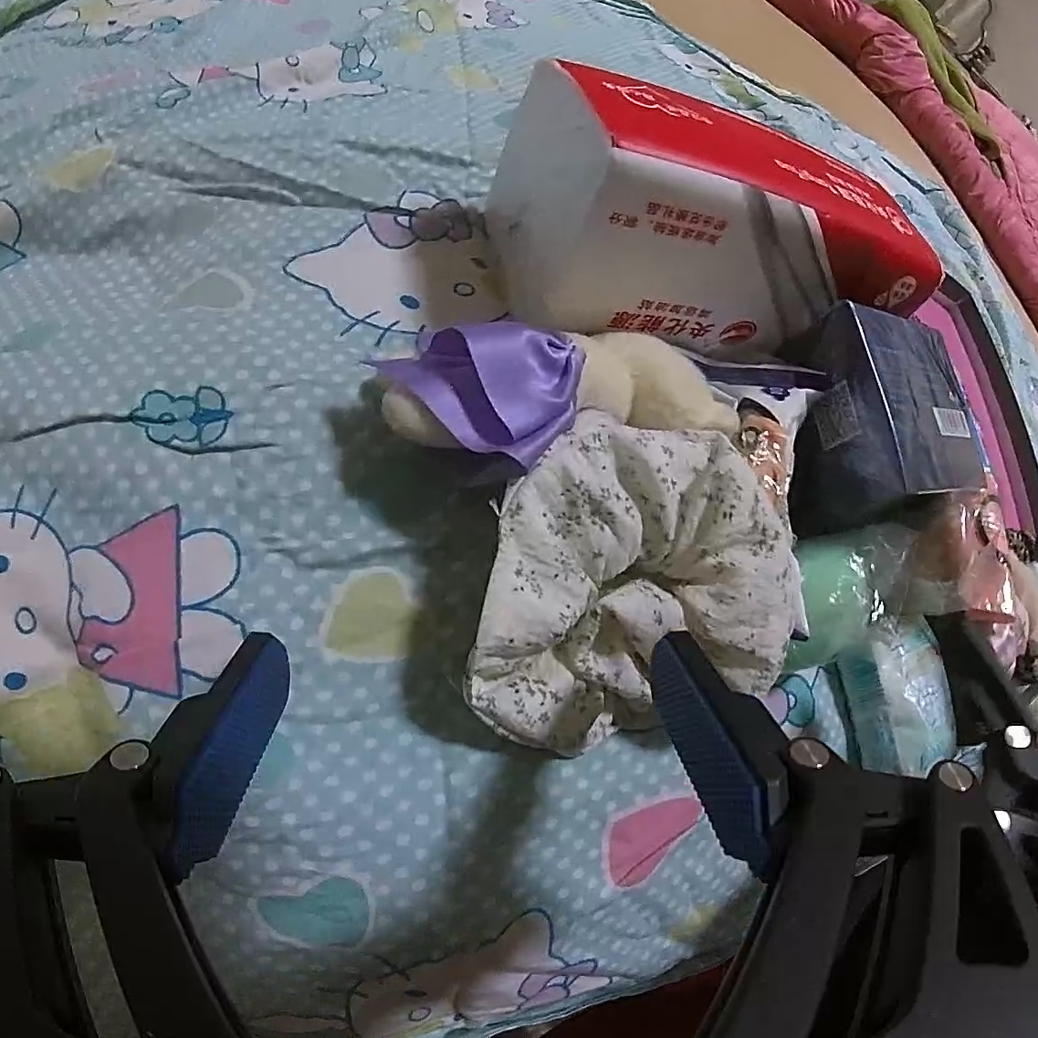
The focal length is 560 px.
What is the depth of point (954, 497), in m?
0.15
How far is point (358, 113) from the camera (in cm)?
20.9
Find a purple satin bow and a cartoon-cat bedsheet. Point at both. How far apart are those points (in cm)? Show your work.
Purple satin bow: pixel (502, 384), depth ≈ 12.7 cm
Cartoon-cat bedsheet: pixel (80, 269), depth ≈ 15.2 cm
Difference in the image plane ≈ 15.7 cm
Depth difference = 15.2 − 12.7 = 2.5 cm
Straight-line distance = √(difference in the image plane² + depth difference²) = √(15.7² + 2.5²) = 15.9 cm
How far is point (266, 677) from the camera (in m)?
0.10
